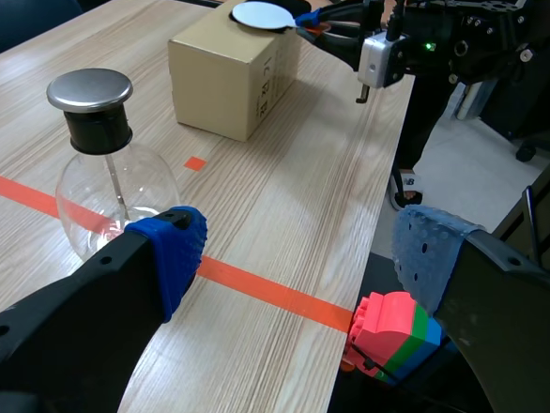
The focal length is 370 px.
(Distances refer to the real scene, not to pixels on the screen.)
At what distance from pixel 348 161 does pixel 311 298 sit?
0.609 feet

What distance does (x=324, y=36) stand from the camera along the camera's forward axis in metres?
0.39

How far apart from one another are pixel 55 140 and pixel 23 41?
301mm

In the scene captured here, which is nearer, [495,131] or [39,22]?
[39,22]

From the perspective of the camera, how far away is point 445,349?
0.766 ft

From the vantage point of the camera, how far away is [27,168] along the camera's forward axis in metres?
0.39

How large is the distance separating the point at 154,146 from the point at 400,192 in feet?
3.48

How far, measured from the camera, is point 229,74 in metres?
0.38

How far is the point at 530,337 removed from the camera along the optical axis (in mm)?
77

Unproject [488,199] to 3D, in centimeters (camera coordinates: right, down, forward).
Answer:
(85.4, -2.8, 147.5)

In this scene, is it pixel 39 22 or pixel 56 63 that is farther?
pixel 39 22

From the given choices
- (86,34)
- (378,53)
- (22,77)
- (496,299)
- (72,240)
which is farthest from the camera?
(86,34)

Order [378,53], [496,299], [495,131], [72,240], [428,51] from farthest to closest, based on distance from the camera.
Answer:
[495,131] > [428,51] > [378,53] > [72,240] > [496,299]

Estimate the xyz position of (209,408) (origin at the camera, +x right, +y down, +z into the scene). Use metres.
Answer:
(-0.044, 0.137, 0.246)

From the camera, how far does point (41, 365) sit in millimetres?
66

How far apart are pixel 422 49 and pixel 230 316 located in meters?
0.32

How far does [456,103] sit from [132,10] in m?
1.78

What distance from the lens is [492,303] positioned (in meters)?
0.09

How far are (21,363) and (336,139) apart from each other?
42.8 cm

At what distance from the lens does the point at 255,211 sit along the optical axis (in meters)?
0.37

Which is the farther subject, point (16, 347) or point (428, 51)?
point (428, 51)

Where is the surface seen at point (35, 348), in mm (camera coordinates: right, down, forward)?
(-43, 25, 64)

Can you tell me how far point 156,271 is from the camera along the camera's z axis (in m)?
0.10
